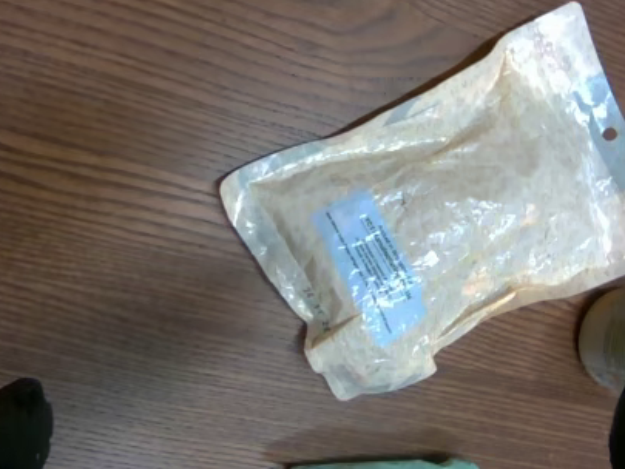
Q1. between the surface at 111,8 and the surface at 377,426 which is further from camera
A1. the surface at 377,426

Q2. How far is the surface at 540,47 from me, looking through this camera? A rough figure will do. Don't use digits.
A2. twenty-nine centimetres

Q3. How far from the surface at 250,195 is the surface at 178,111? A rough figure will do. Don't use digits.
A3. six centimetres

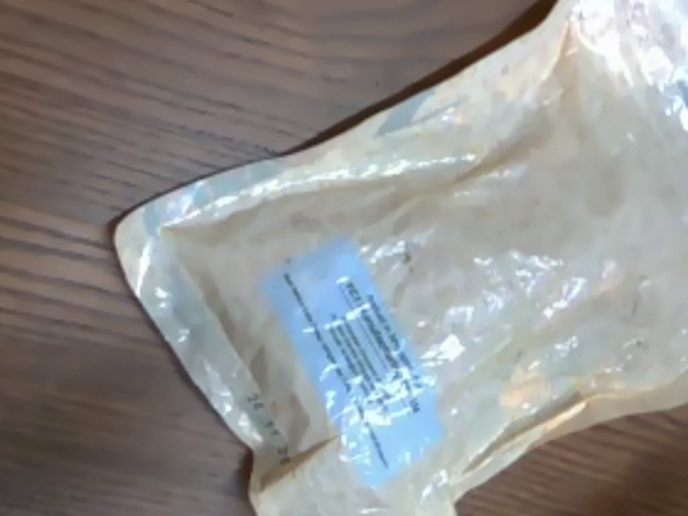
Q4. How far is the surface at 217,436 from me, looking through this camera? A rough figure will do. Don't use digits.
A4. twenty-seven centimetres

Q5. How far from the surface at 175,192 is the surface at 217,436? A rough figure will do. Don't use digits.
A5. eight centimetres

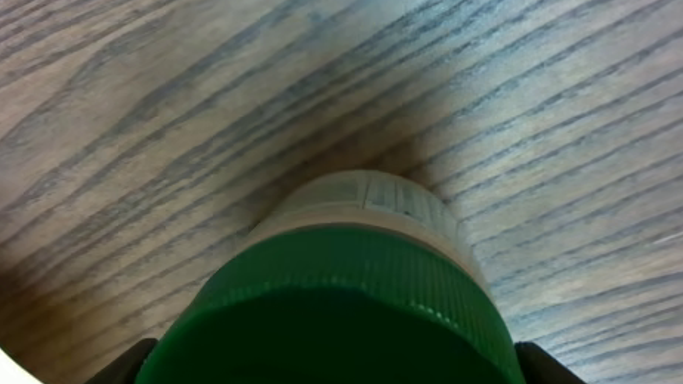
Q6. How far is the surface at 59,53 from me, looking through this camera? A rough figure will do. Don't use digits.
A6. fifteen centimetres

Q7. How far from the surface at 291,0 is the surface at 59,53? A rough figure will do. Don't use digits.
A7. seven centimetres

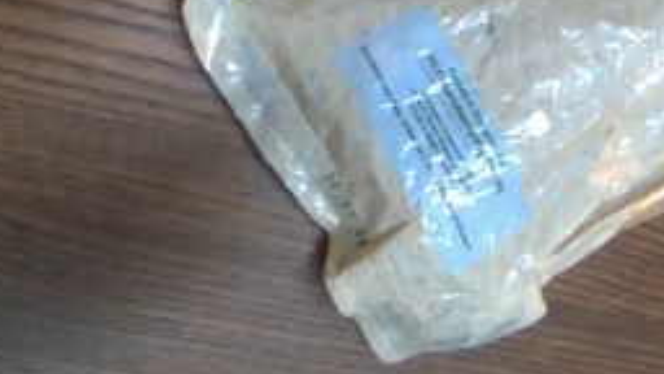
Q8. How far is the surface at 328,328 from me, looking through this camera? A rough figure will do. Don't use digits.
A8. twenty-nine centimetres

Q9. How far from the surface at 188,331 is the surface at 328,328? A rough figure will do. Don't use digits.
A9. five centimetres

